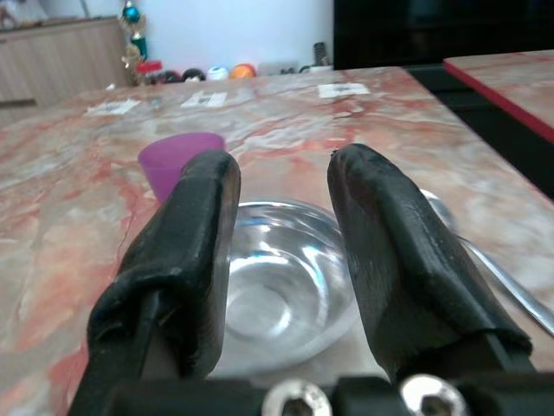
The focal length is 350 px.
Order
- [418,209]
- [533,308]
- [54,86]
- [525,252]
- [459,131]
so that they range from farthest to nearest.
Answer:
[54,86] > [459,131] > [525,252] > [533,308] > [418,209]

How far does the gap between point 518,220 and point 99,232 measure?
39.5cm

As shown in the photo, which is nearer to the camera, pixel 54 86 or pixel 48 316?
pixel 48 316

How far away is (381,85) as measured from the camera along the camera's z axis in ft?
2.47

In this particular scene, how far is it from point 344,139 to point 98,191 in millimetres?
333

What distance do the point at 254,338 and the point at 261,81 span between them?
772 mm

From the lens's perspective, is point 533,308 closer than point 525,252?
Yes

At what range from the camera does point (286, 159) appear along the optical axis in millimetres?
459

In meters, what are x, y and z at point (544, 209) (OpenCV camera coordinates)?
(0.248, 0.007, 0.319)

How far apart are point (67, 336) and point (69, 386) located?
0.04 m

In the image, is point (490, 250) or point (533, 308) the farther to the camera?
point (490, 250)

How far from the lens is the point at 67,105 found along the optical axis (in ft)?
2.82

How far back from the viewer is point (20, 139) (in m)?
0.65

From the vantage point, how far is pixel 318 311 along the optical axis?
0.23 meters

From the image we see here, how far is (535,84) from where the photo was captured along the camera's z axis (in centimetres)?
62.1

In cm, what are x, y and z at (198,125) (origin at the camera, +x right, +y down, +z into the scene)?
(-13.4, -13.6, 62.1)

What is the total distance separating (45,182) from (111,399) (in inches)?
19.93

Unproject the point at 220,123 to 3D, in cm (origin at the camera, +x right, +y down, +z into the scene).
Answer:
(-9.6, -13.8, 61.9)

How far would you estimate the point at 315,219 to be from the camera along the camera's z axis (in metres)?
0.25

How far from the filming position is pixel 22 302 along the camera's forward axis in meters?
0.28

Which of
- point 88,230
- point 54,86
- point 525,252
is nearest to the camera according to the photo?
point 525,252

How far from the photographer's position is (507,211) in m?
0.32

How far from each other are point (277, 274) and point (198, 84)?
0.78m
